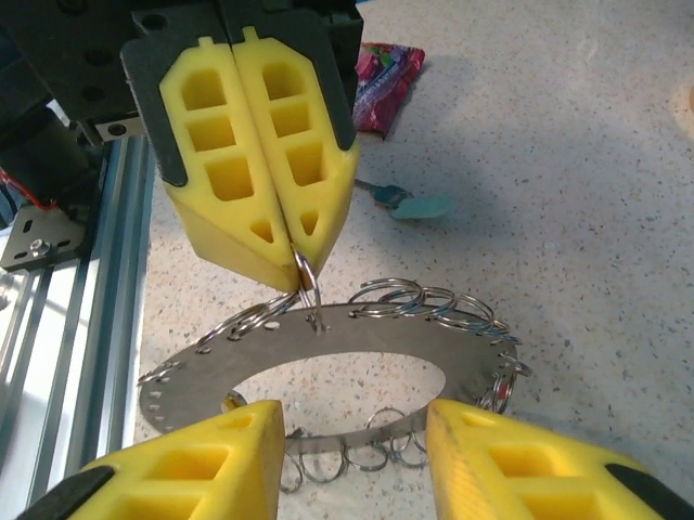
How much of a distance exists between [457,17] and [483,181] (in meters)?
0.288

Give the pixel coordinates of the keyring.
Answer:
(310, 290)

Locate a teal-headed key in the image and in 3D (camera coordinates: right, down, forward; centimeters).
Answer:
(416, 206), at (5.0, -4.3, 31.2)

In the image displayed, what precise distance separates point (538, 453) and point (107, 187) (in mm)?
419

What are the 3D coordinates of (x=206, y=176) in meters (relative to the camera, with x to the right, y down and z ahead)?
(-0.035, -0.022, 0.104)

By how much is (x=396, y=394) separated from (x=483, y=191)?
0.564 feet

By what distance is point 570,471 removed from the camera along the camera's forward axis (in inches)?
2.46

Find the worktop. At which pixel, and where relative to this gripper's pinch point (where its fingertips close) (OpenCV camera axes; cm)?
[565, 163], offset (16.7, -11.4, 23.5)

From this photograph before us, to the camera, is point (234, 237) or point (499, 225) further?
point (499, 225)

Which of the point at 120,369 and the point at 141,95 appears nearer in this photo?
the point at 141,95

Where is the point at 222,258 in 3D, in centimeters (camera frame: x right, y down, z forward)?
(-3.3, -0.2, 11.3)

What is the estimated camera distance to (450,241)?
0.975 feet

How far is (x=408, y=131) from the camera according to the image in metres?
0.379

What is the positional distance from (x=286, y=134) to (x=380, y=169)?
0.245 m

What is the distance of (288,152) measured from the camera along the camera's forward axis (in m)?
0.111

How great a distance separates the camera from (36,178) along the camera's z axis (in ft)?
1.132

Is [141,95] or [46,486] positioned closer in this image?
[141,95]

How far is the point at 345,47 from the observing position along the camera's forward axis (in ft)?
0.496

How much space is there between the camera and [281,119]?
11.2 cm

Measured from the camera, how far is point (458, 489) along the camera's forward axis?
7.0 centimetres
